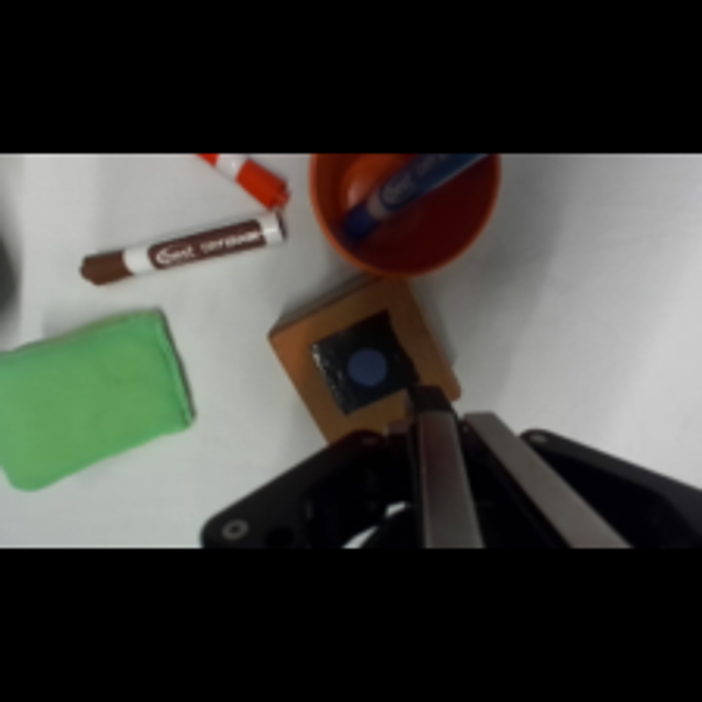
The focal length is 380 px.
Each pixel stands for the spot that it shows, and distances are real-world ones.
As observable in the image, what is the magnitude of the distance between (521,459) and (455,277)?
0.180 meters

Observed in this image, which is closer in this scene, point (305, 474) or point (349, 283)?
point (305, 474)

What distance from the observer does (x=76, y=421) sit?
0.735 ft

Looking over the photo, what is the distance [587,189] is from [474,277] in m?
0.087

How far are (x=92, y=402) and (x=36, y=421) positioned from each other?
28mm

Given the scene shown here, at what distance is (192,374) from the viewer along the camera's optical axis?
26.6 centimetres

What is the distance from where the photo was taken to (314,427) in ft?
0.917

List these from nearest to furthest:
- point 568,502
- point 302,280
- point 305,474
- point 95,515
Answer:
point 568,502 < point 305,474 < point 302,280 < point 95,515

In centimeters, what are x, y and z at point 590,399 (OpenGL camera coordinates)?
(17.6, -3.2, -28.0)

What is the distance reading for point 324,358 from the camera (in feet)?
0.741

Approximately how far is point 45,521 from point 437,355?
32.4cm

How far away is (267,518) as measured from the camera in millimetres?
84

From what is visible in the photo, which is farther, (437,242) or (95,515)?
(95,515)

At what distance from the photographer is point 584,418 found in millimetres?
284

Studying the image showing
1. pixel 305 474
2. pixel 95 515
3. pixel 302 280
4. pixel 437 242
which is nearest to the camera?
pixel 305 474

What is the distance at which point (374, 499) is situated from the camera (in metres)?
0.113

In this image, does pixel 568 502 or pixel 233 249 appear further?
pixel 233 249

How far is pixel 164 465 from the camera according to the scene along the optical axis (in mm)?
284

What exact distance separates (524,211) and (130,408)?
282 mm

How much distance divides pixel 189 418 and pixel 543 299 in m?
0.257

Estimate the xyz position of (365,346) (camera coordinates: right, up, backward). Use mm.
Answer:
(7, 6, -224)

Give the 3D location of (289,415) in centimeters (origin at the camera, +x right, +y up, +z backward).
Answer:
(-4.6, -4.3, -27.6)

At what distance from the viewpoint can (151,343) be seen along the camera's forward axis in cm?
24.5
